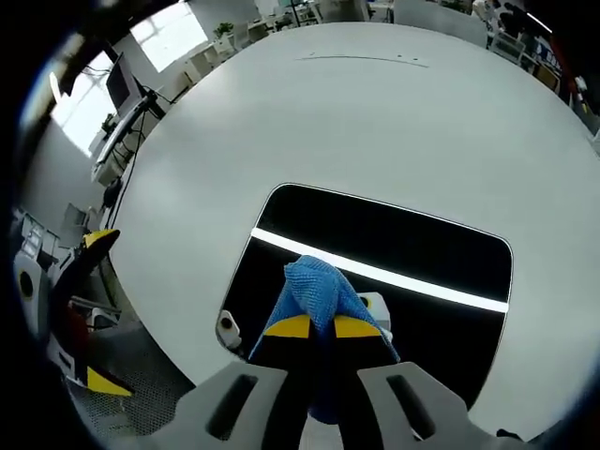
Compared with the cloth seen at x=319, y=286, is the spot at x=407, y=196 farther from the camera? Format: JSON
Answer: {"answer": true}
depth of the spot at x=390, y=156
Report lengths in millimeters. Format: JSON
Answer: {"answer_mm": 175}
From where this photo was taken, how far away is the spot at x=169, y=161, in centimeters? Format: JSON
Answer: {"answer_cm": 28}
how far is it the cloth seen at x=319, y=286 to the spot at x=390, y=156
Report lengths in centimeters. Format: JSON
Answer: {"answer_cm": 15}
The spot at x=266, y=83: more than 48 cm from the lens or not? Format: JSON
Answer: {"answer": false}
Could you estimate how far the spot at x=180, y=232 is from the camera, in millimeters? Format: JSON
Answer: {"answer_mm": 202}
